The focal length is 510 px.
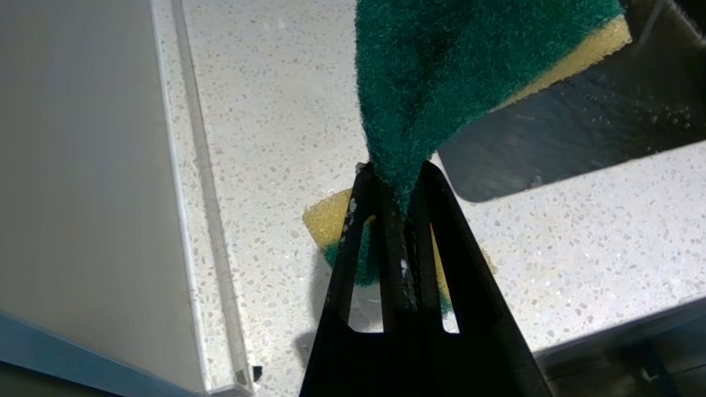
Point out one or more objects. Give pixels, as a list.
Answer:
- green-and-yellow sponge (462, 34)

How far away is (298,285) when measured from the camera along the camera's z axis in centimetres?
33.3

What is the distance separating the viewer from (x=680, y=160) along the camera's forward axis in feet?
1.193

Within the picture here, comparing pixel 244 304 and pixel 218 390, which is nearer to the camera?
pixel 218 390

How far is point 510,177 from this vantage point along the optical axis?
60.8 centimetres

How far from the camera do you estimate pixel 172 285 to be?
0.259m

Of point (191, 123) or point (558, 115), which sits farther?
point (558, 115)

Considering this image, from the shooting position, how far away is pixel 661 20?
0.738 meters

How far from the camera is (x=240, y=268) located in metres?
0.339

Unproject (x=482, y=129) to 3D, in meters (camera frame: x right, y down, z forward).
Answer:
(0.162, -0.087, 0.641)

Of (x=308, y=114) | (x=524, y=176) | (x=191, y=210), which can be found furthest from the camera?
(x=524, y=176)

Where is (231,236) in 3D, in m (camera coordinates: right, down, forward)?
(-0.083, 0.026, 0.351)

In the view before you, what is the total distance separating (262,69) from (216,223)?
0.467 ft

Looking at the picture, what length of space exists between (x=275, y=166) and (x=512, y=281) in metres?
0.181

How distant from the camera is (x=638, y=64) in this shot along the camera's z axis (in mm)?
699

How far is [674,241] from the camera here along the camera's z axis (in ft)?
1.106

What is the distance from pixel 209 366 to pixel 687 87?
2.303 feet

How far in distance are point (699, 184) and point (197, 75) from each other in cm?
38.0
